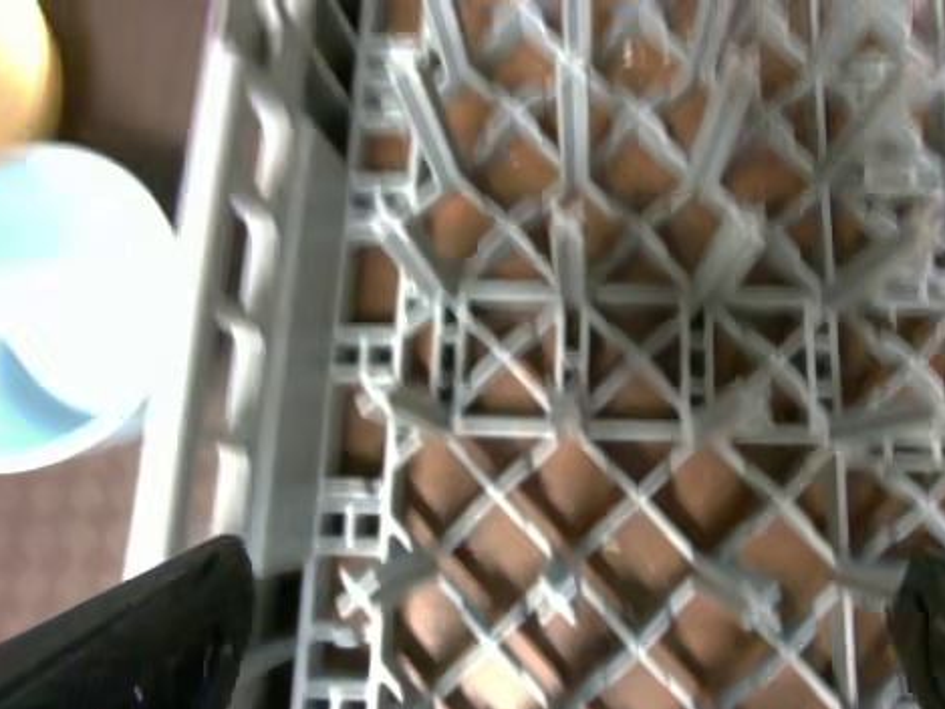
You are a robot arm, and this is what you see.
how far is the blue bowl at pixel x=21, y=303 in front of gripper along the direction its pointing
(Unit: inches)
7.3
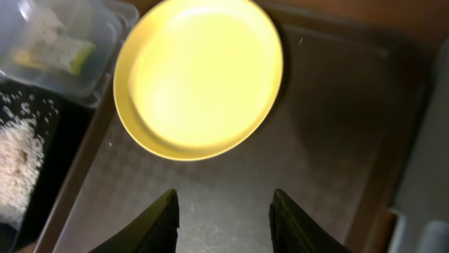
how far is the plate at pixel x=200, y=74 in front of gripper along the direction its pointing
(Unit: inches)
7.0
